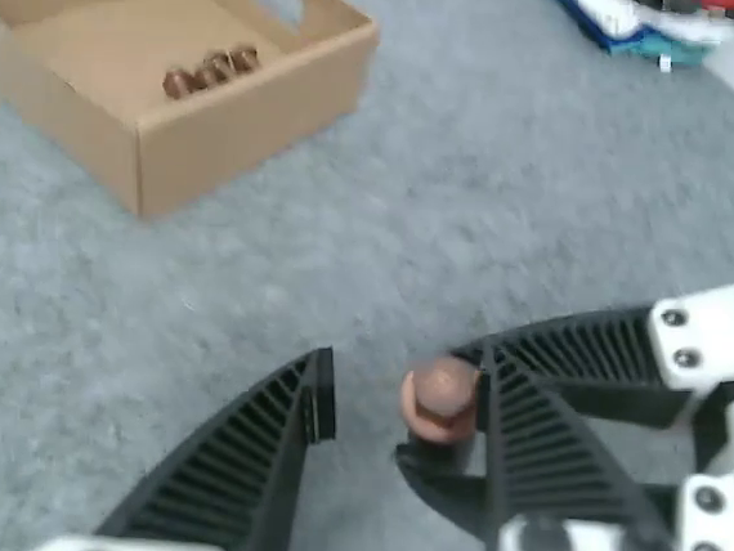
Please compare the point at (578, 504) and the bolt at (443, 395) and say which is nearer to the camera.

The point at (578, 504) is closest.

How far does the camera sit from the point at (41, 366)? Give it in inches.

It's 10.1 in away.

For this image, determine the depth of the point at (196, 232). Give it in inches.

Maybe 12.7 in.

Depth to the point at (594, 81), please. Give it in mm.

Estimated at 557 mm.

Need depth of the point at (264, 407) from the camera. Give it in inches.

Looks like 4.4 in.

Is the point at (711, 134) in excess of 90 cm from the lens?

No

